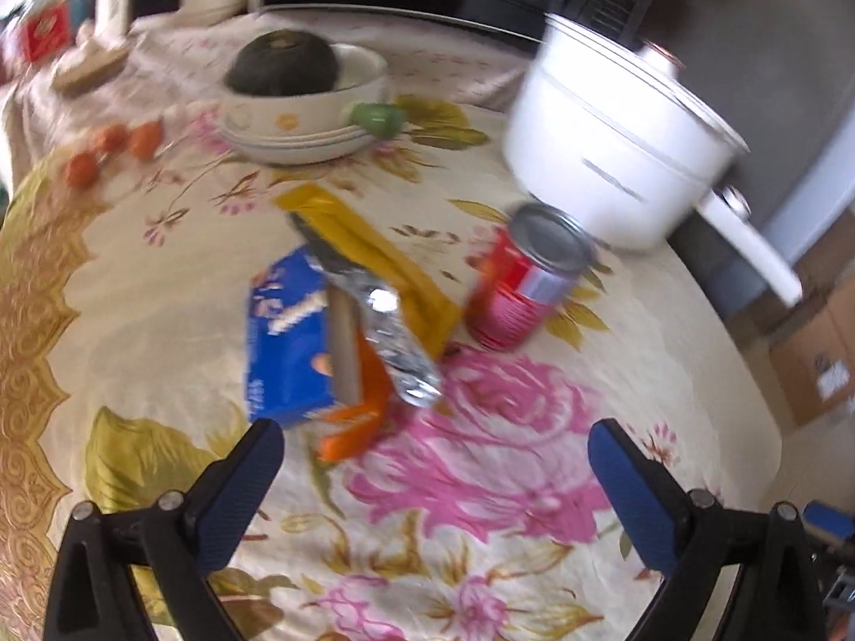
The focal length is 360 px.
> Camera-to-crumpled foil wrapper @ [392, 332] range? Tell me briefly.
15.8 cm.
> How far does the long yellow packet @ [367, 250] lie from the point of view of this shot? Tell me briefly.
That's 17.3 cm.
> Which object has the greater depth, the table @ [657, 326] or the white pot @ [609, 144]? Tell me briefly.
The table lies farther out.
> How far back from the lens is the red can @ [521, 279]? Tell me briefly.
I'd estimate 16.9 cm.
> What is the depth value of the orange wrapper @ [362, 416]? Tell me briefly.
Somewhere near 16.9 cm.
> Along the viewing direction, how far away is the blue carton @ [285, 338]? Tell me briefly.
The camera is 16.0 cm from the blue carton @ [285, 338].
> What's the actual width across the red can @ [521, 279]? Tell me briefly.
It's about 4.5 cm across.
